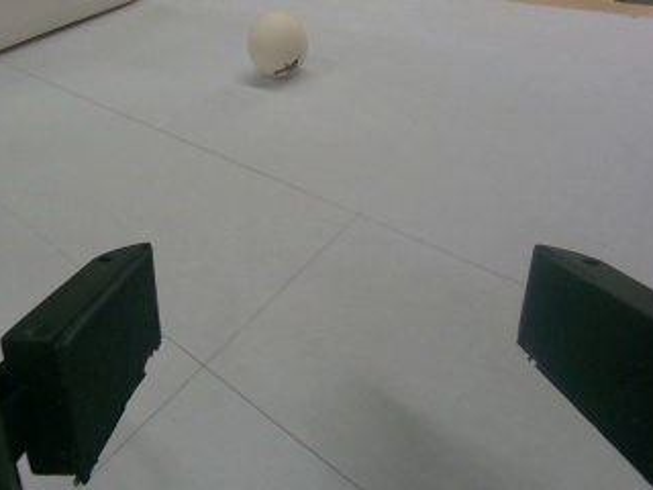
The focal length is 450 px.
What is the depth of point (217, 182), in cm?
22.3
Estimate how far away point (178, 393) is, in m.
0.143
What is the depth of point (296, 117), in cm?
26.3
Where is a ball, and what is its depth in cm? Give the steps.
Position in the image: (276, 41)
Edges: (247, 45), (307, 45)
Apparent size = 307 − 247 = 60 px
Physical size ≈ 3.8 cm
Distance = focal length × physical size / apparent size = 450 × 3.8 / 60 = 28.5 cm
